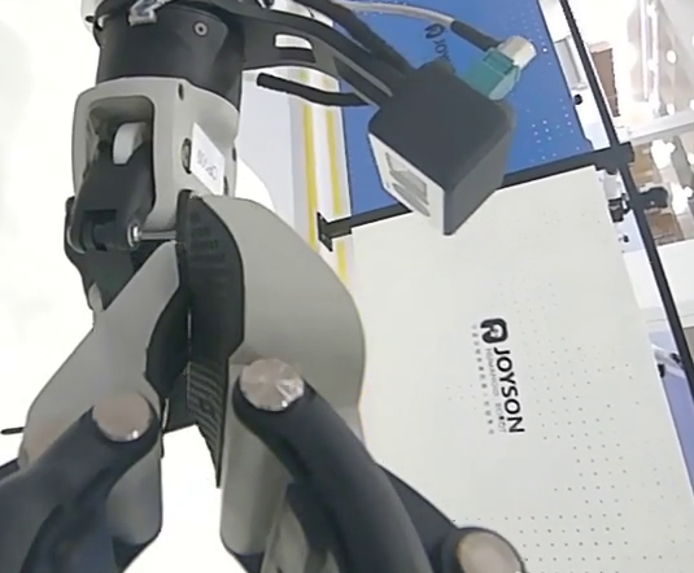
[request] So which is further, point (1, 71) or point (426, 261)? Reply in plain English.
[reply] Point (426, 261) is farther.
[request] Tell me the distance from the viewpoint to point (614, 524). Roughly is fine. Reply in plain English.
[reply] Point (614, 524) sits about 161 centimetres away.
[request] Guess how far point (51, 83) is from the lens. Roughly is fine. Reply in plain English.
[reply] Looks like 41 centimetres.
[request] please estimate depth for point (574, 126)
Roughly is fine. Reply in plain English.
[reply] It's about 189 centimetres away.
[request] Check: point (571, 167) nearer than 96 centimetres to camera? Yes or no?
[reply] No.
